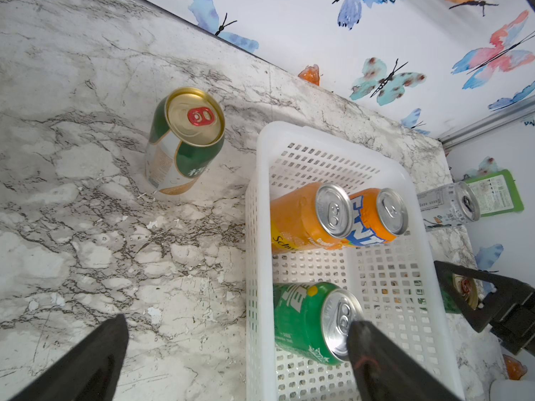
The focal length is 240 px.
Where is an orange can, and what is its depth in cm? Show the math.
Location: (312, 217)
Edges: (308, 184), (314, 248)
Span in the image = sqrt((314 - 308)^2 + (248 - 184)^2) = 64 px
True span ≈ 6.1 cm
Distance = focal length * true span / span in the image = 240 * 6.1 / 64 = 22.9 cm
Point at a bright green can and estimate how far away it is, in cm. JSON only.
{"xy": [317, 310], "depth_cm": 20.1}
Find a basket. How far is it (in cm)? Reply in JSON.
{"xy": [388, 275], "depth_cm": 33.6}
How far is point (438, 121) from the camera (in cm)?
61.9
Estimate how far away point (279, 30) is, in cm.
41.3
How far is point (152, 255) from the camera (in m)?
0.264
